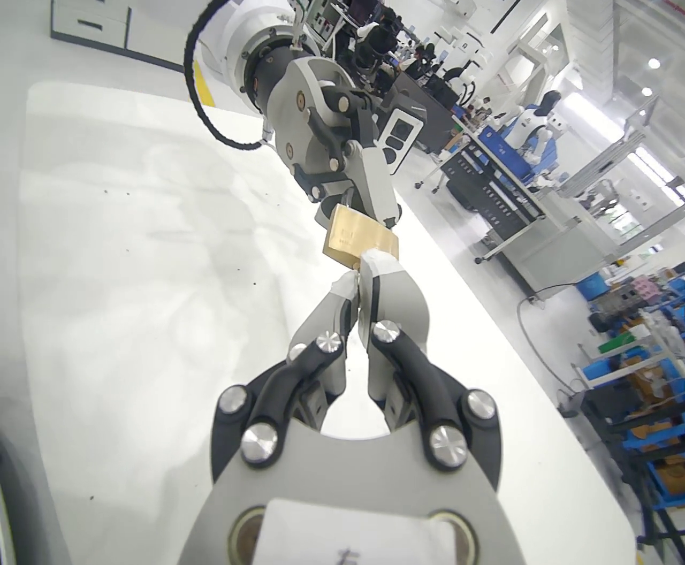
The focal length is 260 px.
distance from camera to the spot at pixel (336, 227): 6 inches
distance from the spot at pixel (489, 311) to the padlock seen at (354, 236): 89 inches
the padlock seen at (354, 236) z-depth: 6 inches
